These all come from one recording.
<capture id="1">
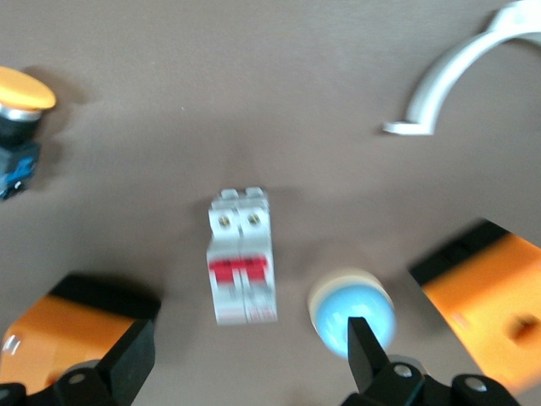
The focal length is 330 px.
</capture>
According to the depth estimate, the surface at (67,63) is 208 mm from the camera.
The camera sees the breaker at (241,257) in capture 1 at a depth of 180 mm.
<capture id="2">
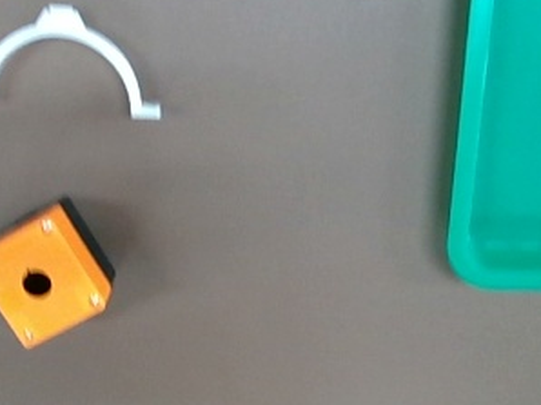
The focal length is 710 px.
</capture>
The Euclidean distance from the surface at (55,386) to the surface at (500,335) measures 367 mm.
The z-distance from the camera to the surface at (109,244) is 548 mm.
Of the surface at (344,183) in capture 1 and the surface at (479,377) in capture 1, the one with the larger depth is the surface at (344,183) in capture 1.
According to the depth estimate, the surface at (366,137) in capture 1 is 226 mm from the camera.
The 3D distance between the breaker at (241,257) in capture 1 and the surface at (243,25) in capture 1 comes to 141 mm.
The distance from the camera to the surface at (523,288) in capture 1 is 195 mm.
